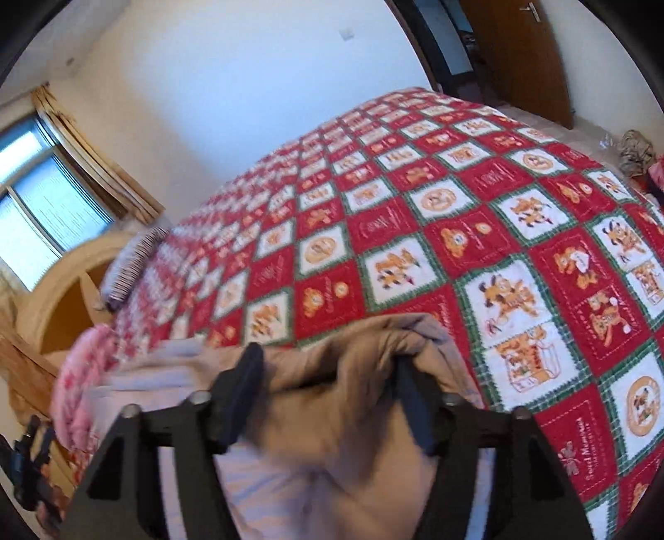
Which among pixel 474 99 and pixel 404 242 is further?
pixel 474 99

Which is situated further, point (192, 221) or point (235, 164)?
point (235, 164)

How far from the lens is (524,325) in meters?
0.166

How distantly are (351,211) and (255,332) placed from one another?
0.244 metres

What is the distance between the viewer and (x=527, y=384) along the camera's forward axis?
0.139 meters

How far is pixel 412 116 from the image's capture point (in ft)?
1.796

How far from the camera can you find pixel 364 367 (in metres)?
0.098

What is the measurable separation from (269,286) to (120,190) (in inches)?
74.42

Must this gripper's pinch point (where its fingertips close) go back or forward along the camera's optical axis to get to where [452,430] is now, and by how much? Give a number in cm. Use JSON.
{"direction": "back", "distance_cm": 7.2}

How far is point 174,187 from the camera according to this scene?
1.873m

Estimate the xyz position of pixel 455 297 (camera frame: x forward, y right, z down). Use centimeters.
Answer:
(22.4, 13.0, 1.4)

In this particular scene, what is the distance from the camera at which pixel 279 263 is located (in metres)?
0.425

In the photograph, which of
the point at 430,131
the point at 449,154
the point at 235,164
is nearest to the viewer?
the point at 449,154

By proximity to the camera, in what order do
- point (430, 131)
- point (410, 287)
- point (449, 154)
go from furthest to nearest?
point (430, 131) → point (449, 154) → point (410, 287)

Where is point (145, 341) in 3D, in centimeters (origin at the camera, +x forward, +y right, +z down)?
(58.9, -50.4, 16.6)

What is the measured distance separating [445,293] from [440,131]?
1.326 feet

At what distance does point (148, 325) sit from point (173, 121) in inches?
70.15

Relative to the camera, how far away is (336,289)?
0.319m

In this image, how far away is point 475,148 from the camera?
13.39 inches

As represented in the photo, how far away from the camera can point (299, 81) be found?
1.461 m

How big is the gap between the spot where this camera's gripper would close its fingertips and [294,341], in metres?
0.181

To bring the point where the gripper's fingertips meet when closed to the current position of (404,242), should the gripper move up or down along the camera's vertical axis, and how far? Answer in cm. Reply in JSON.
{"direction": "up", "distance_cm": 8.7}

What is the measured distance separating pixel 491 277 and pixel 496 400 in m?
0.119

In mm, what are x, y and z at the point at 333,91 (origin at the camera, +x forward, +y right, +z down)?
(1534, 90, -1446)

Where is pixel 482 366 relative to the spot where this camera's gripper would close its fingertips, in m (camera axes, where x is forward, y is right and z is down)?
(0.042, 0.130, 0.031)

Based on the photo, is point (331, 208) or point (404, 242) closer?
point (404, 242)

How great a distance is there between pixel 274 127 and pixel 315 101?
1.234ft
